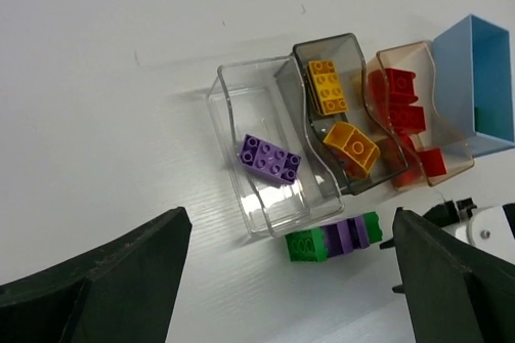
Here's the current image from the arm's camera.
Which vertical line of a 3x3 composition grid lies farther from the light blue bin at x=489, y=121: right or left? left
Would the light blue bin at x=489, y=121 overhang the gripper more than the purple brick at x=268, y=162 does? yes
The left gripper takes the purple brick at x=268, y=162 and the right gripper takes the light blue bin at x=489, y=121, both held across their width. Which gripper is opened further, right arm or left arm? right arm
